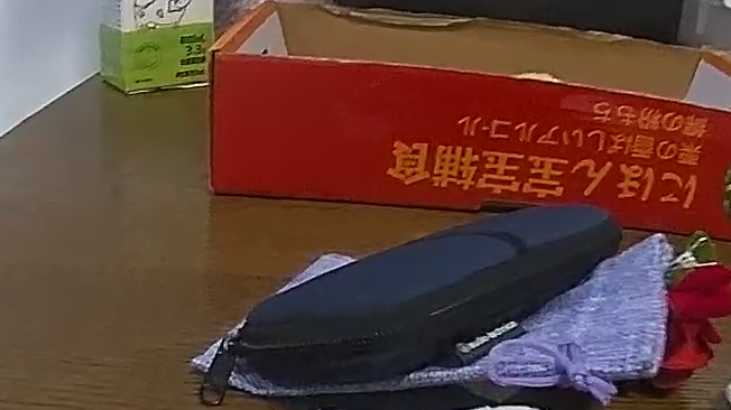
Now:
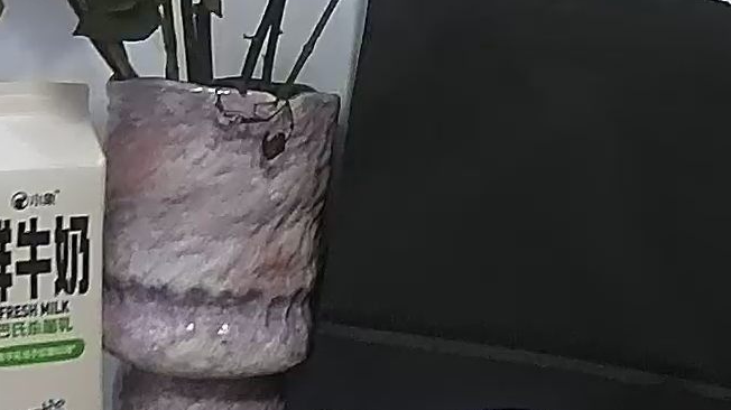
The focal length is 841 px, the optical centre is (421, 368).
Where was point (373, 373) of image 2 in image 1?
out of view
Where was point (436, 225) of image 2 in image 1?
out of view
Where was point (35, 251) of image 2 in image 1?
out of view
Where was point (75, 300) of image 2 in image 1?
out of view
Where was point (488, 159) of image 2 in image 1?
out of view
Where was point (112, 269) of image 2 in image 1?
out of view
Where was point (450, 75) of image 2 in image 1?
out of view
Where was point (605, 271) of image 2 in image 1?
out of view
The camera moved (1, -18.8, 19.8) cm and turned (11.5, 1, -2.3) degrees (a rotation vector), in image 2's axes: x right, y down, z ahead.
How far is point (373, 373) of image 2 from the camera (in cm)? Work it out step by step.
Same point in image 1: out of view, so can't triangulate
Estimated depth ≈ 43.8 cm
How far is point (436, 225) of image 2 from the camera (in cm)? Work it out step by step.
Same point in image 1: out of view, so can't triangulate
Estimated depth ≈ 41.6 cm
